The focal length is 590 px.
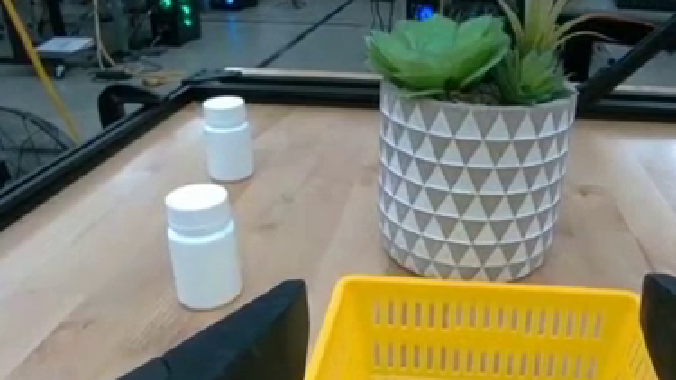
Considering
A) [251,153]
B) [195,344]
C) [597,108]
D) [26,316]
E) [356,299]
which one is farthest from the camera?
[597,108]

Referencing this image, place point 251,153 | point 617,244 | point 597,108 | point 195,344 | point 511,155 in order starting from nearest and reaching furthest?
point 195,344 → point 511,155 → point 617,244 → point 251,153 → point 597,108

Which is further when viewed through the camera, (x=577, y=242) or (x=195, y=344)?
(x=577, y=242)

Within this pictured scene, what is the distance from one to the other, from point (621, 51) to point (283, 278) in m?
0.918

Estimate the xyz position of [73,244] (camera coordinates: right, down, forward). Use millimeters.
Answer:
(-191, 40, 453)

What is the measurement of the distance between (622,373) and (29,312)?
0.341 meters

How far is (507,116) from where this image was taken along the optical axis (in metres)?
0.328

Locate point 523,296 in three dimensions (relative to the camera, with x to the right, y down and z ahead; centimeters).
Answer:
(9.5, 5.4, 28.8)

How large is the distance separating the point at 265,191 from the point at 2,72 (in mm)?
4292

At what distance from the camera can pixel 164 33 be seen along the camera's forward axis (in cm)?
379.8

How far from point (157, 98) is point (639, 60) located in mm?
578

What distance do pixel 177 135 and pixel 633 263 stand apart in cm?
47.7

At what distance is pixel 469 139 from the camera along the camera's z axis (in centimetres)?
33.6

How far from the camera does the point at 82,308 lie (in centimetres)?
37.6

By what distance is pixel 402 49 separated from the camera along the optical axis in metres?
0.350

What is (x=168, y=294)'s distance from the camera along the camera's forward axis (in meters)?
0.385

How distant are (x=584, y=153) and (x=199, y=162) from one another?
389 millimetres

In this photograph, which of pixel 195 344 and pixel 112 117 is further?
pixel 112 117

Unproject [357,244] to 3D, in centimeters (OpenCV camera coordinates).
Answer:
(1.6, 4.0, 43.3)

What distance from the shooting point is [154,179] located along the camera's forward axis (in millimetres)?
557

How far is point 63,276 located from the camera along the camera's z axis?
1.352ft

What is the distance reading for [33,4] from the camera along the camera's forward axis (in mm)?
3789

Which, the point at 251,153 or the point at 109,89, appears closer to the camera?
the point at 251,153
